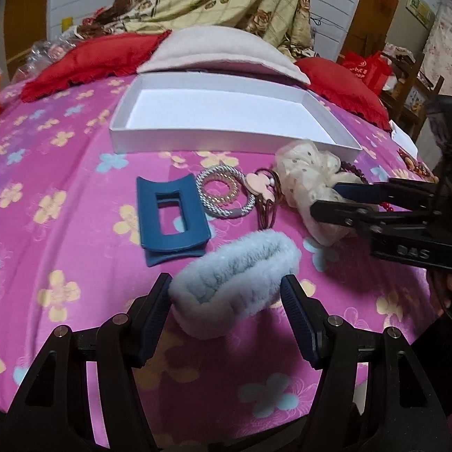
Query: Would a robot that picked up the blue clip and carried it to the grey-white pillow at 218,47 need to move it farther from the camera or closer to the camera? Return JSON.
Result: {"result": "farther"}
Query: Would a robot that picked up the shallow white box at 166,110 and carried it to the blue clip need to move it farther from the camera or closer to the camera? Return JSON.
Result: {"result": "closer"}
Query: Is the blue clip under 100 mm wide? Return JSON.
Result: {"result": true}
